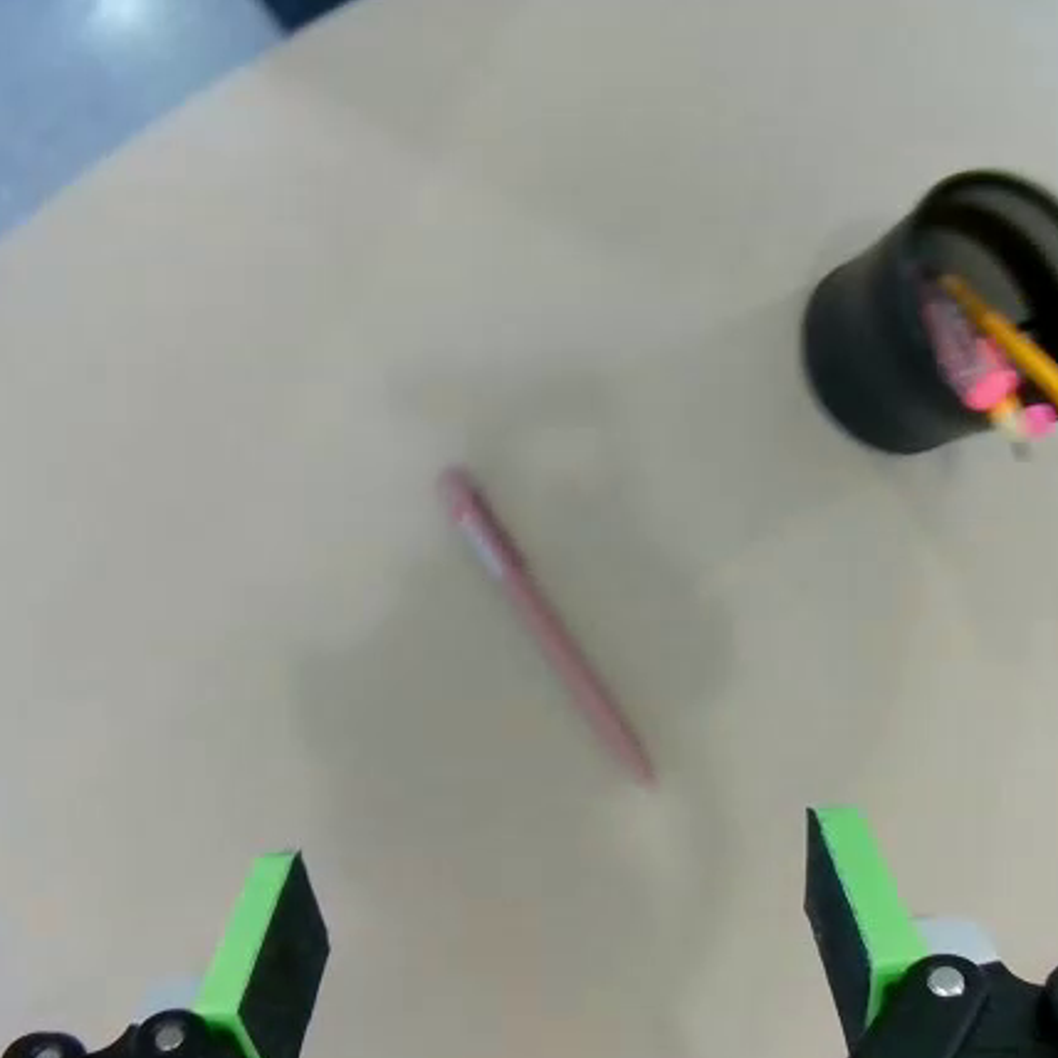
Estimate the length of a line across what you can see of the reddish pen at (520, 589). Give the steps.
True size ≈ 14.1 cm
Endpoints: (444, 470), (644, 782)
Size in the image = √((644 - 444)² + (782 - 470)²) = 371 px
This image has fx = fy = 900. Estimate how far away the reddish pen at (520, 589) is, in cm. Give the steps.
Depth = focal length × true size / size in the image = 900 × 14.1 / 371 = 34.2 cm
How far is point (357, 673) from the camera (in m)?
0.34
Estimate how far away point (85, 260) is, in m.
0.32
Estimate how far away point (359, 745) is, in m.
0.34
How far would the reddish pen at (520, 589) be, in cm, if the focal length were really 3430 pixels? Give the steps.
Depth = focal length × true size / size in the image = 3430 × 14.1 / 371 = 130.4 cm
